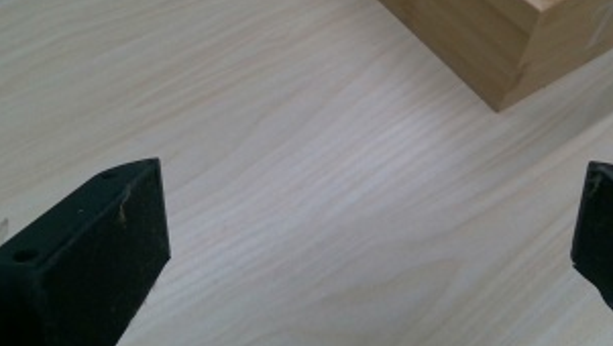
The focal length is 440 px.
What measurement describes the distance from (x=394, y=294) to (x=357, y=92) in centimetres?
12.4

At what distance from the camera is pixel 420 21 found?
0.277 metres

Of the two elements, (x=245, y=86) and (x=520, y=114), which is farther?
(x=245, y=86)

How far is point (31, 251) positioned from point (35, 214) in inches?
8.53

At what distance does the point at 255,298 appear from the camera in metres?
0.213

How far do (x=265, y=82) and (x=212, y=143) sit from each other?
2.11 inches

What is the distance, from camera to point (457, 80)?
26.7cm

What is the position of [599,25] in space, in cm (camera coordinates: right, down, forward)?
(16.2, -8.2, 23.1)

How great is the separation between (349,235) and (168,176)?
0.354 feet

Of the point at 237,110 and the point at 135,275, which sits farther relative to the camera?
the point at 237,110

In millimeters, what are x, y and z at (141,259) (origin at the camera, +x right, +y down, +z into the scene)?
(-31, 16, 85)

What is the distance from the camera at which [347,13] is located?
0.308 meters

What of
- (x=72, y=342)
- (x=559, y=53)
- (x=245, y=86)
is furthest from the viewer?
(x=245, y=86)

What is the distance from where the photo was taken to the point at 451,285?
0.206 metres

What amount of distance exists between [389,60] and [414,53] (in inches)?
0.66

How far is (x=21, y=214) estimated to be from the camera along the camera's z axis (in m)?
0.251

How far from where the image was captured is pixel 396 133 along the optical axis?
0.253 m

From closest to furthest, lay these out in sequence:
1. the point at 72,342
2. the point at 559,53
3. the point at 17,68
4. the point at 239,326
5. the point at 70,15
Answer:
the point at 72,342 → the point at 239,326 → the point at 559,53 → the point at 17,68 → the point at 70,15

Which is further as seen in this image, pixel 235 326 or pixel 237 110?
pixel 237 110

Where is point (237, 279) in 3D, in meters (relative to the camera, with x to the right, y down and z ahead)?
(-0.033, 0.052, 0.219)

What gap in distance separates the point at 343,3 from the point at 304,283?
20.4 centimetres

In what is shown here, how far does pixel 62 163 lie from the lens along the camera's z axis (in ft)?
0.872

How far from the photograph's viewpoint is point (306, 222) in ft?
0.756
